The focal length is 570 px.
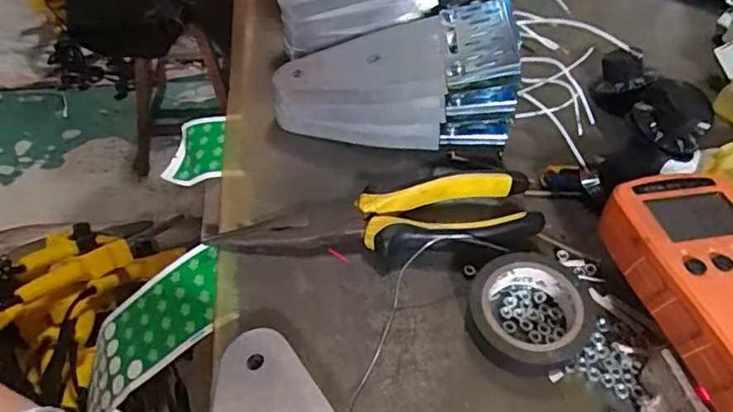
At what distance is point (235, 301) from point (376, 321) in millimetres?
78

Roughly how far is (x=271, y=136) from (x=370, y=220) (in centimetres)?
11.5

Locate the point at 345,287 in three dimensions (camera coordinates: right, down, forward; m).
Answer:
(-0.012, 0.046, 0.322)

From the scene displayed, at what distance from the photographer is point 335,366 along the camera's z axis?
0.289 meters

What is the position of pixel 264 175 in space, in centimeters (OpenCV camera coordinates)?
(-6.7, -2.0, 37.3)

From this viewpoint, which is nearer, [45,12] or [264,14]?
[264,14]

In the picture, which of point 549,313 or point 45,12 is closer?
point 549,313

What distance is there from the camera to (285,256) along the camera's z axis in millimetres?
333

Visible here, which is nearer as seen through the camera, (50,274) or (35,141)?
(50,274)

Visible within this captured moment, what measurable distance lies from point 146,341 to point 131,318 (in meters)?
0.023

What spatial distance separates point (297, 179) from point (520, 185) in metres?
0.142

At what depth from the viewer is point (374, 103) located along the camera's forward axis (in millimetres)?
359

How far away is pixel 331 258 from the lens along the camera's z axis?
13.17 inches

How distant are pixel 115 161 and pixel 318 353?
1.286 m

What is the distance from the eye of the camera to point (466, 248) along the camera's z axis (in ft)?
1.100

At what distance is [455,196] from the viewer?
352 mm

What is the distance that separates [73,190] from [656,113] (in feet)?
4.486

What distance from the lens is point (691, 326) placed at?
0.245m

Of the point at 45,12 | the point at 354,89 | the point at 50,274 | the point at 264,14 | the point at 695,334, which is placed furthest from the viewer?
the point at 45,12

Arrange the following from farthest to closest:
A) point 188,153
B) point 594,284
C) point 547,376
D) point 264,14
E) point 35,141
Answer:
point 35,141 → point 264,14 → point 188,153 → point 594,284 → point 547,376

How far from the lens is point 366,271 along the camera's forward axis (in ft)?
1.081

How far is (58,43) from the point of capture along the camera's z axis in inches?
65.43

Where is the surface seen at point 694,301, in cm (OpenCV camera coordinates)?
(14.2, 4.1, 24.5)
